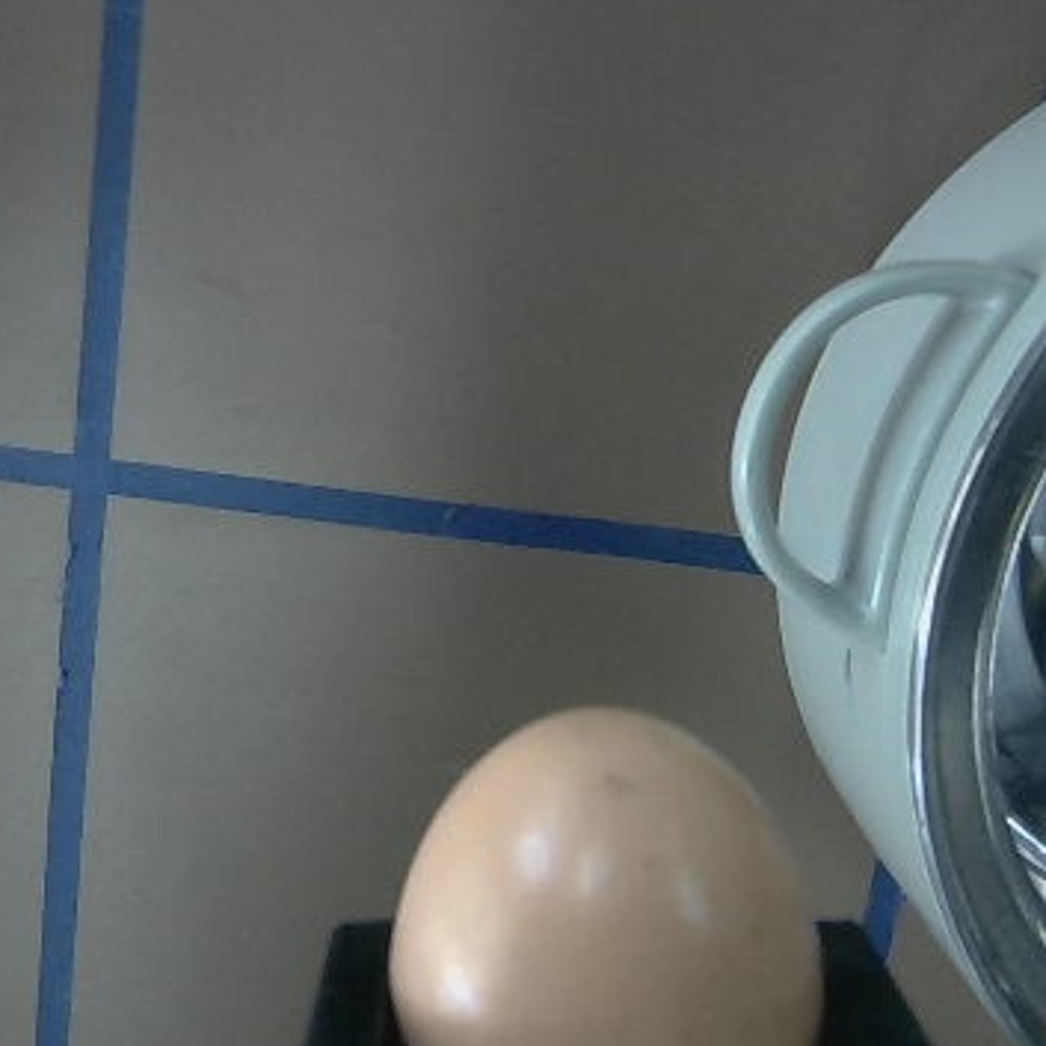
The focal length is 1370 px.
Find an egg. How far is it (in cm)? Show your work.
Position in the image: (603, 964)
Endpoints: (392, 963), (819, 963)
Apparent span = 819 − 392 = 427 px
Real span ≈ 4.4 cm
Depth = focal length × real span / apparent span = 1370 × 4.4 / 427 = 14.1 cm
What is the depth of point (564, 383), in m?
0.368
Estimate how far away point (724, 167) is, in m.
0.355
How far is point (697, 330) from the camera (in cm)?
36.4
